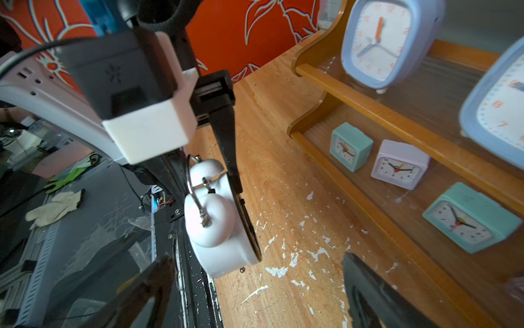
Operator: Would a 300 mm advance of the TCP along its approach vector fall short of the light-blue clocks at pixel [377, 42]?
1. No
2. Yes
Robot: 1
Operator: In the end effector's frame, what is the left/right and up/down move toward the light-blue clocks at pixel [377, 42]?
1. left by 143 mm and up by 107 mm
2. left by 143 mm and down by 107 mm
3. right by 143 mm and up by 107 mm
4. right by 143 mm and down by 107 mm
Robot: 3
